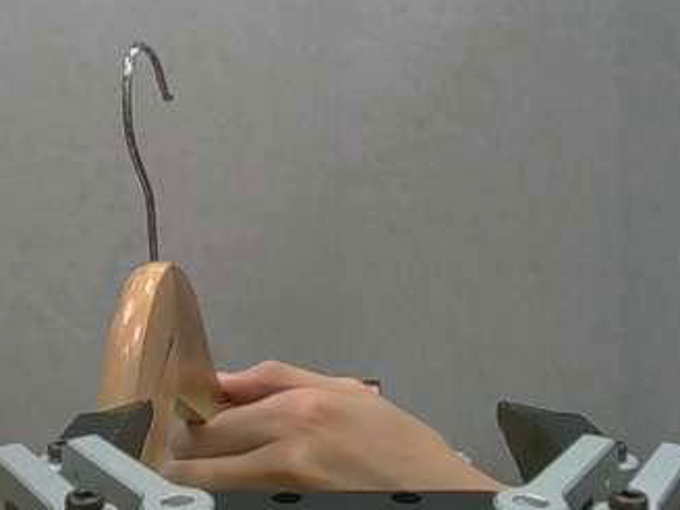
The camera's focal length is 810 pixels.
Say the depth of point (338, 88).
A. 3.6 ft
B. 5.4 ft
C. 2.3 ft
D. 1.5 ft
B.
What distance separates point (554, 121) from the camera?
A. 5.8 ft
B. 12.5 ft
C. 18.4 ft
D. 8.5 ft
A.
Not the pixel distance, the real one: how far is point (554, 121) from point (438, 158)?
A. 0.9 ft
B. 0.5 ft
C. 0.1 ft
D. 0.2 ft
A.
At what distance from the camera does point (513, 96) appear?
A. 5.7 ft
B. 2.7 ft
A.
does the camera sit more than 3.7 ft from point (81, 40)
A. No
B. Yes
B.
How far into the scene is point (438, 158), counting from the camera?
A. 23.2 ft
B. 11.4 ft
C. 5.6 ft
C.
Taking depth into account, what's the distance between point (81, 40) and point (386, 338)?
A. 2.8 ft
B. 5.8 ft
A.
